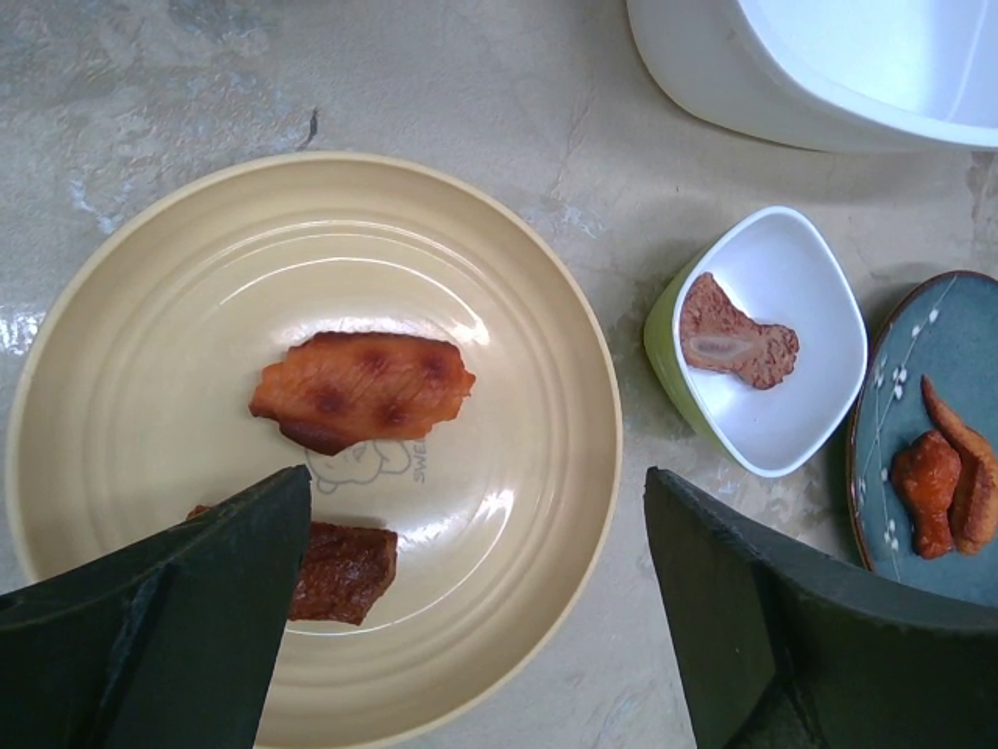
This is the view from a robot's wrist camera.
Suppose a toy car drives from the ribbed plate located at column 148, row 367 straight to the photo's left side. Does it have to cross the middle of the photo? no
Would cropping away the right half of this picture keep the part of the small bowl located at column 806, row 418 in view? no
